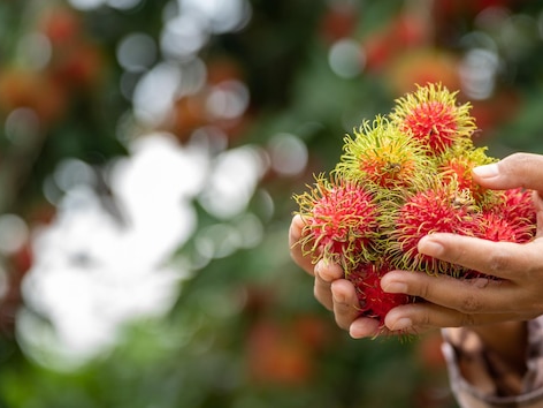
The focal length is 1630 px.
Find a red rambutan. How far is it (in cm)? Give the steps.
Location: (429, 221)
Opposite edges: (392, 261), (468, 190)
Apparent span = √((468 - 392)² + (261 - 190)²) = 104 px
Actual span ≈ 6.0 cm
Distance from the camera = focal length · actual span / apparent span = 1630 · 6.0 / 104 = 94.0 cm
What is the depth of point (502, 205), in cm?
99.7
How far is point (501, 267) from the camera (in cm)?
94.5
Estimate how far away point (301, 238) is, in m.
0.983
